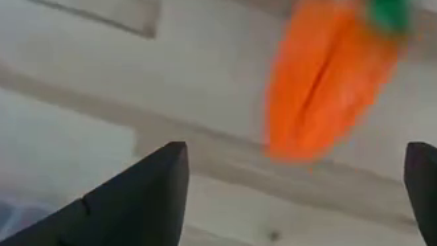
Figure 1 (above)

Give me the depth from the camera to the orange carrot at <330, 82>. Somewhere near 14.9 cm.
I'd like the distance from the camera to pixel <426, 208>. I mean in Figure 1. I'd estimate 9.3 cm.
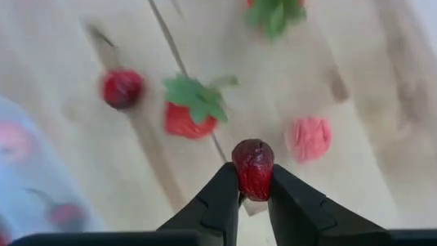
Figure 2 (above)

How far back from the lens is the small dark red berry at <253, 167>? 10.3 cm or so.
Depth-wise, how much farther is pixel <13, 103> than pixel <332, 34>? Just about 2.5 cm.
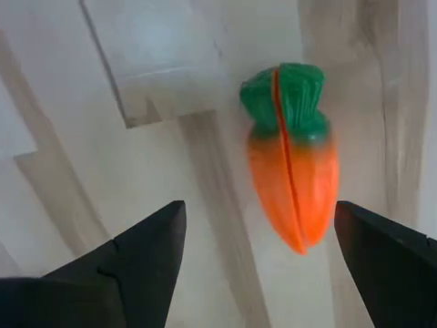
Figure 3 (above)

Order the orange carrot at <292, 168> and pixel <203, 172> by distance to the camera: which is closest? That's the orange carrot at <292, 168>.
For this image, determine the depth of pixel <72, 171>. Looks like 15.5 cm.
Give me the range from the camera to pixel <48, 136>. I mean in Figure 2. It's roughly 18.0 cm from the lens.
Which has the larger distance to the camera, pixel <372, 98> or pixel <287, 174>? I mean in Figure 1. Pixel <287, 174> is more distant.
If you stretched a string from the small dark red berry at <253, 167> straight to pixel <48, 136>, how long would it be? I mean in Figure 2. About 14.7 cm, straight-line.
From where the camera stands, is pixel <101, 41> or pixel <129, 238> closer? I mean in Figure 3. Closer: pixel <129, 238>
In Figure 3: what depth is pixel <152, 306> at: Estimated at 7.4 cm.
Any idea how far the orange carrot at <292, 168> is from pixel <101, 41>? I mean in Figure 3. Approximately 9.7 cm.
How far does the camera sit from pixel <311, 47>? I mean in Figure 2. Looks like 15.8 cm.
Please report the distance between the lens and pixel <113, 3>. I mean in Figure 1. Maybe 17.4 cm.
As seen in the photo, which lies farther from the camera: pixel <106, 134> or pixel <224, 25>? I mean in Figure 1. Pixel <106, 134> is further away.
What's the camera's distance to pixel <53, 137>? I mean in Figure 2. I'd estimate 18.0 cm.
